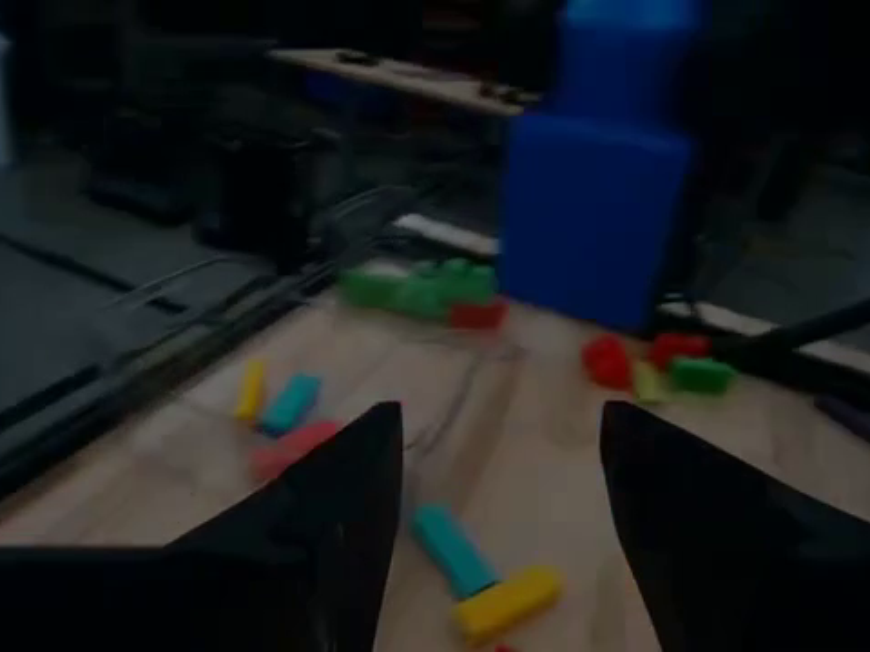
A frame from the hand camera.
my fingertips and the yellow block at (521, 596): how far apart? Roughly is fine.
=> 31 cm.
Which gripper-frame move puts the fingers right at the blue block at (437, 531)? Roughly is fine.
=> Left 2 cm, then down 22 cm, then forward 24 cm.
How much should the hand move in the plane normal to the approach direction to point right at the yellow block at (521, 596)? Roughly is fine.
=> Right 3 cm, then down 23 cm.
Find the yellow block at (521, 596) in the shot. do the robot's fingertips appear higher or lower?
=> Higher.
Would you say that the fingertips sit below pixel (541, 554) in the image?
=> No.
